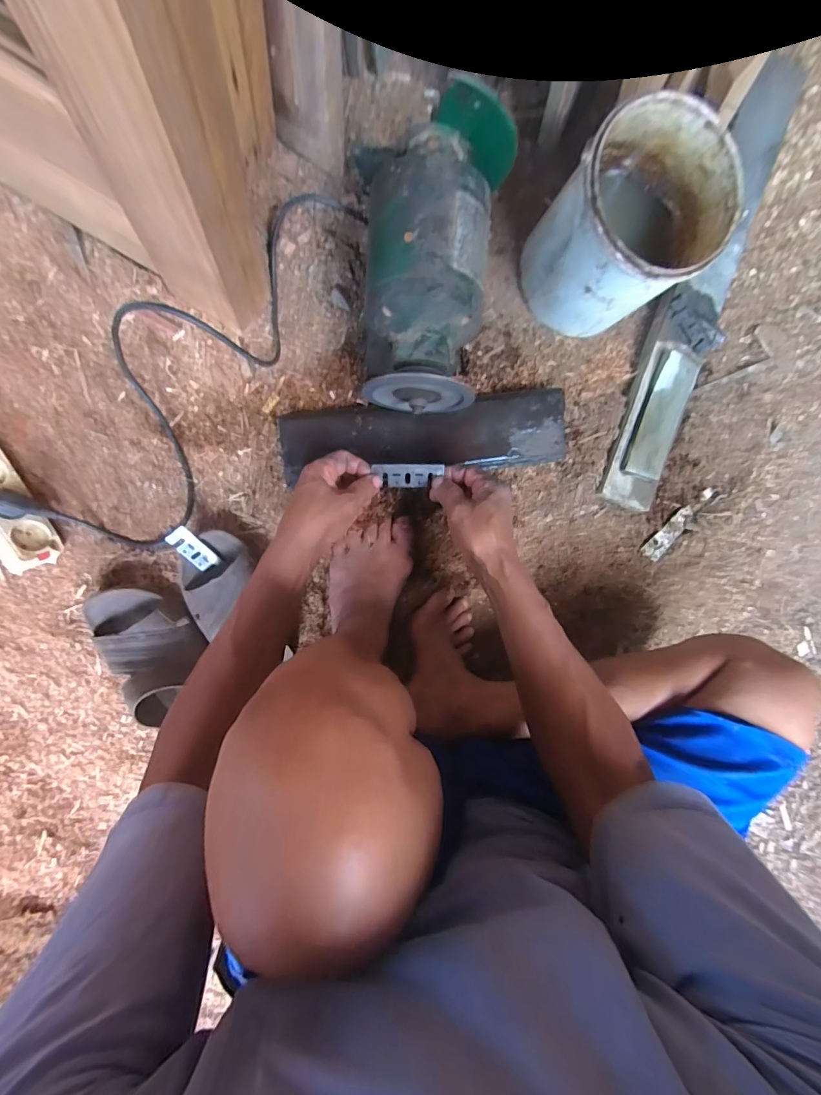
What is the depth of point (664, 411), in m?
0.613
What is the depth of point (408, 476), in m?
0.503
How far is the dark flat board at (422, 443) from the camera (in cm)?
59.6
